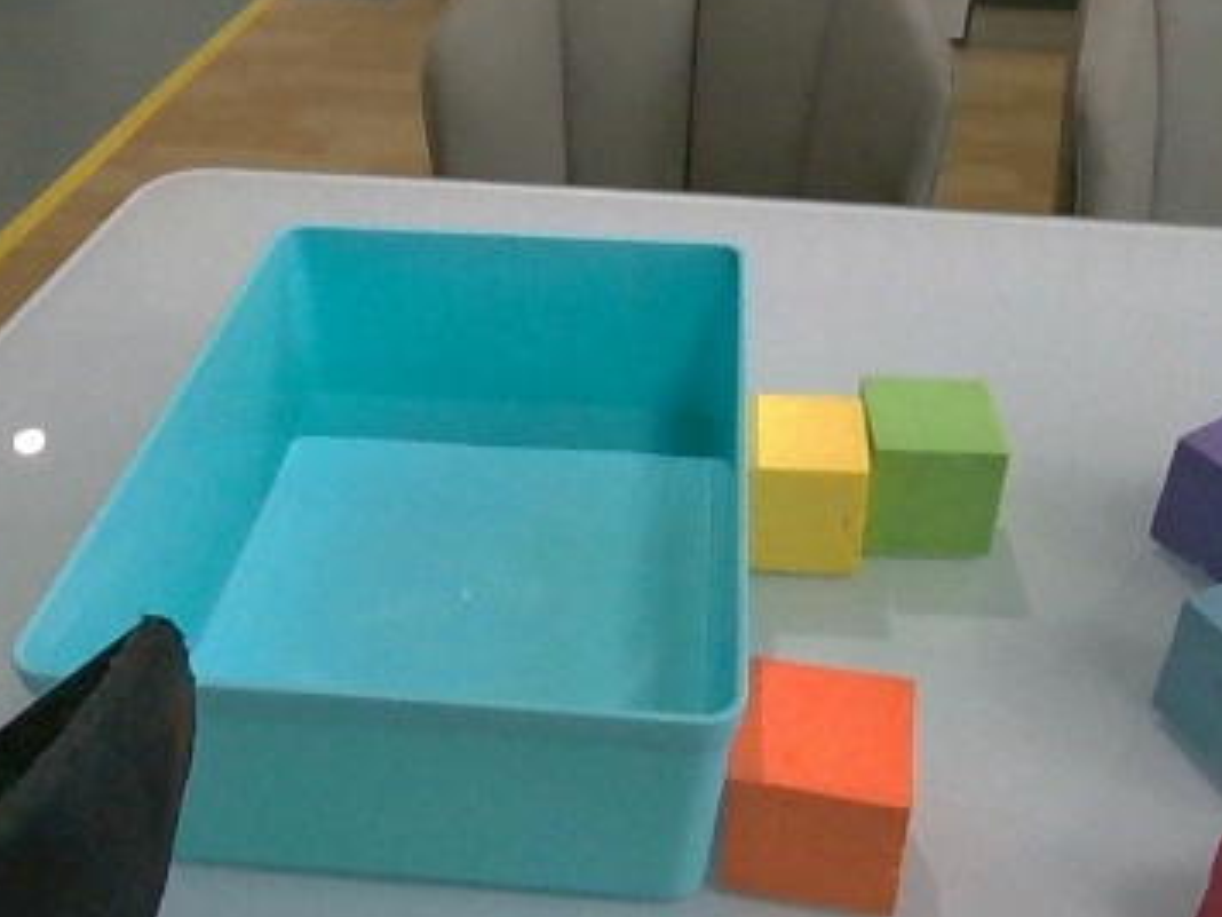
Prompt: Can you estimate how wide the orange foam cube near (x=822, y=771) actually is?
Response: It's about 5.9 centimeters across.

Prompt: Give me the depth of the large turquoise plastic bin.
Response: 66.3 centimeters from the camera.

